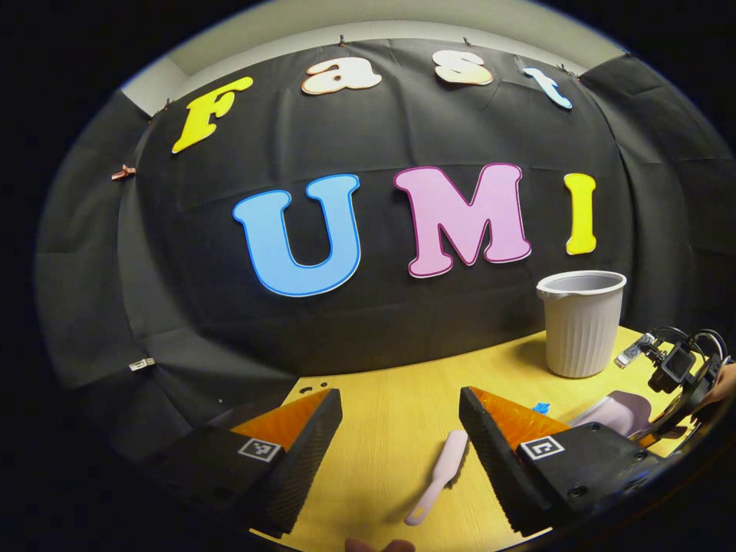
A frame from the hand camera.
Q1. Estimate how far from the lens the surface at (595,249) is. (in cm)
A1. That's 53.3 cm.

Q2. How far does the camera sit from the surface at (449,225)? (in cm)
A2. It's 53.4 cm away.

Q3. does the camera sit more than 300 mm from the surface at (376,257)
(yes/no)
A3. yes

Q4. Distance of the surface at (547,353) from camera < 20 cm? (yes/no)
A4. no

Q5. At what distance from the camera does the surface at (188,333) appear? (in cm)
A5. The depth is 59.8 cm.

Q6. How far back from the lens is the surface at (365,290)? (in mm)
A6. Close to 588 mm.

